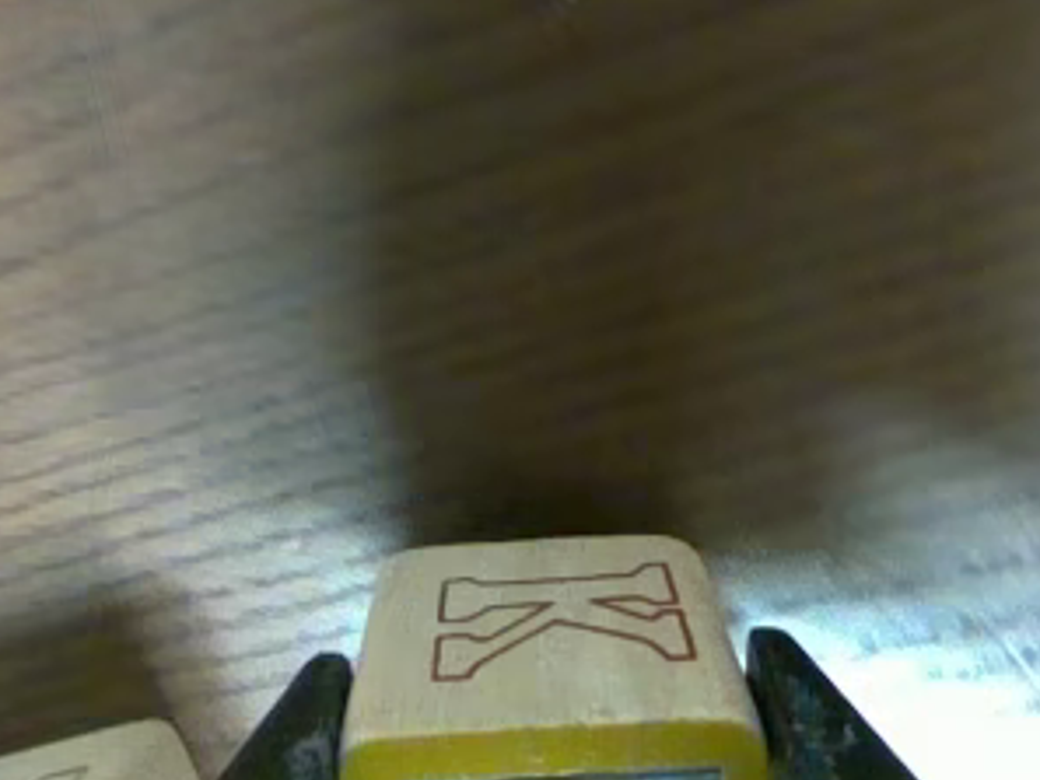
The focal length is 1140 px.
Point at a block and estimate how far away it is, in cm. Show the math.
Position in the image: (555, 760)
Edge pixels: (344, 752), (765, 752)
Size in pixels = 765 − 344 = 421 px
True size ≈ 2.9 cm
Depth = focal length × true size ÷ size in pixels = 1140 × 2.9 ÷ 421 = 7.9 cm
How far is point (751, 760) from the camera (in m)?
0.078
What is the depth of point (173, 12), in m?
0.110
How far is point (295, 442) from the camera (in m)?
0.117
